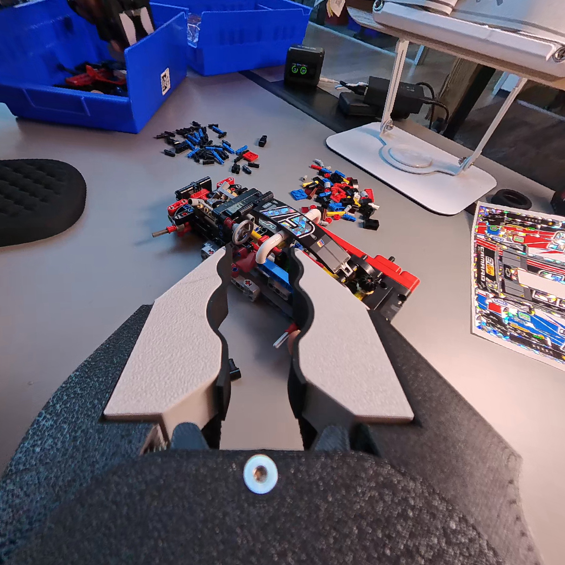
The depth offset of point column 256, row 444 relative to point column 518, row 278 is -13.4 cm.
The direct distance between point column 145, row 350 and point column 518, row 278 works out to 37.7 cm.
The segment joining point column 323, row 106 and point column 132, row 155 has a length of 37.4 cm.
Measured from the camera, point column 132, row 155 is 36.3 cm away.
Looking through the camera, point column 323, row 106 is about 54.6 cm away.
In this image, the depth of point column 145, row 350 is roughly 7.6 cm.
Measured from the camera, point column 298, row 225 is 21.9 cm away.
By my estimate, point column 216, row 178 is 35.7 cm from the camera.
